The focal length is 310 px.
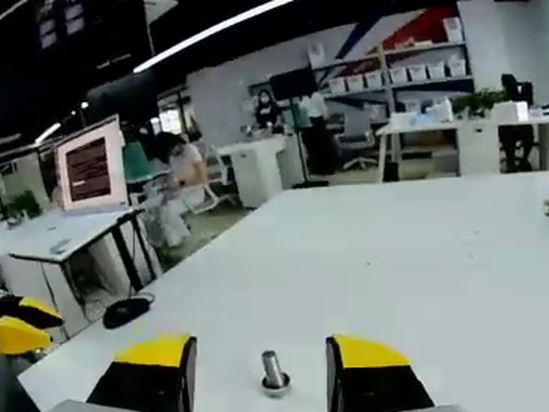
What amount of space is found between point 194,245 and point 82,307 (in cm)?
120.9

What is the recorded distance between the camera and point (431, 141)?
4.365 metres

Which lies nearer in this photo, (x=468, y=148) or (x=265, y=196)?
(x=468, y=148)

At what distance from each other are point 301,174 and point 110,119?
377.2cm

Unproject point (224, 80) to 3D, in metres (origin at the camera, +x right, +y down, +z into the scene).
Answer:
(-1.044, -2.671, 6.239)

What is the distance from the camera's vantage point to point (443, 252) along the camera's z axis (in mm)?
593

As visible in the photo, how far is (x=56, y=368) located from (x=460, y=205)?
3.485 feet

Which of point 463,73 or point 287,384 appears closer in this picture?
point 287,384

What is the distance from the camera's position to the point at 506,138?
2899mm

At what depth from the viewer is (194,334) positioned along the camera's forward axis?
0.508 meters

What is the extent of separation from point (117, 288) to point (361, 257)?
2.129m

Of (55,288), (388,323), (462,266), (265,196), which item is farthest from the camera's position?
(265,196)

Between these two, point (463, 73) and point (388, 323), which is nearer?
point (388, 323)

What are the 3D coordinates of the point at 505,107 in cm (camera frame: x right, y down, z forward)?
(227.4, -92.8, 232.5)

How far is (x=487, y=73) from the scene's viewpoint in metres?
4.063

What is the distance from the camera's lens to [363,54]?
5219mm

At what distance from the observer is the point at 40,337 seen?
0.591ft

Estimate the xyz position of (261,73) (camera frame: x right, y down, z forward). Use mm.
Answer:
(-244, -2734, 6054)

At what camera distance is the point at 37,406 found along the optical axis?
1.028 feet

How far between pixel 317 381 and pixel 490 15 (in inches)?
241.43

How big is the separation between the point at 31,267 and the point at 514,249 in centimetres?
251.4

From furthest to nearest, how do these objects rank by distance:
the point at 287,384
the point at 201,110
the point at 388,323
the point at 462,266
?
the point at 201,110, the point at 462,266, the point at 388,323, the point at 287,384

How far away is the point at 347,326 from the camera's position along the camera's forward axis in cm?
45.7
